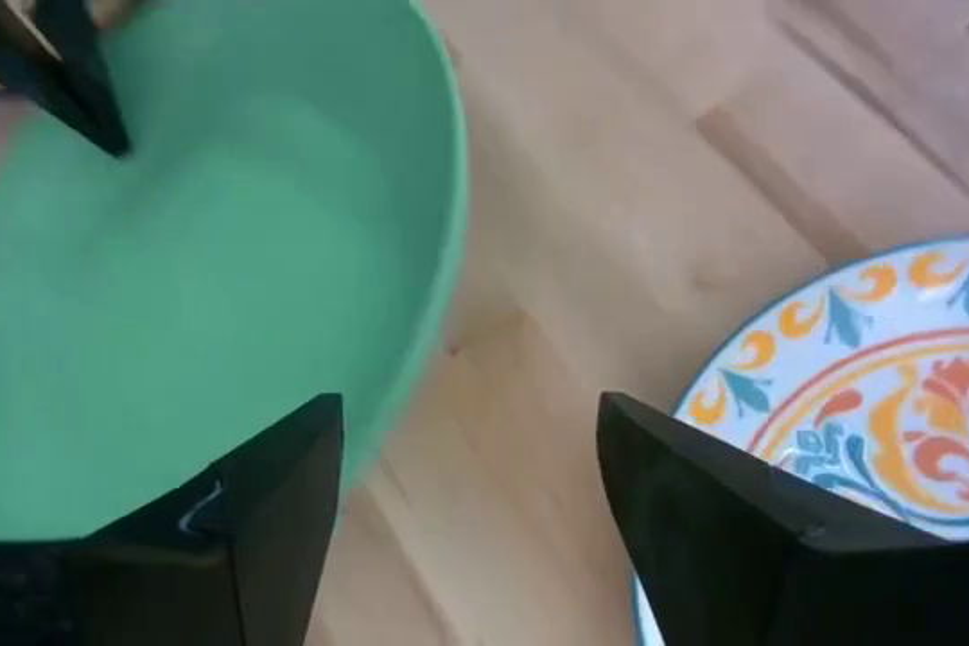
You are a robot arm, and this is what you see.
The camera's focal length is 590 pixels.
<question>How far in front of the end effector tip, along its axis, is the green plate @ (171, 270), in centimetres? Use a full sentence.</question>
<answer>The axial distance from the jaws to the green plate @ (171, 270) is 15.3 cm.</answer>
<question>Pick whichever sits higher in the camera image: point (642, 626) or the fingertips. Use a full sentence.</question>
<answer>The fingertips are higher in the camera image.</answer>
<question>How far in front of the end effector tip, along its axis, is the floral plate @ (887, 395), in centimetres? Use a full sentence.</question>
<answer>The axial distance from the jaws to the floral plate @ (887, 395) is 5.8 cm.</answer>
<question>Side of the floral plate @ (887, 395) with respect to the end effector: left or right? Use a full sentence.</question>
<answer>The floral plate @ (887, 395) lies to the gripper's right.</answer>
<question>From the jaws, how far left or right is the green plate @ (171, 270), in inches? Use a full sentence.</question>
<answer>Measured left/right from the fingertips, the green plate @ (171, 270) sits 5.0 in to the left.</answer>
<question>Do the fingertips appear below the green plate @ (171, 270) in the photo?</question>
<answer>Yes.</answer>
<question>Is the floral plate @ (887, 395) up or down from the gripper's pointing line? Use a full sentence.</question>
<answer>To aim directly at the floral plate @ (887, 395), the end effector must shift, in its own frame, down.</answer>
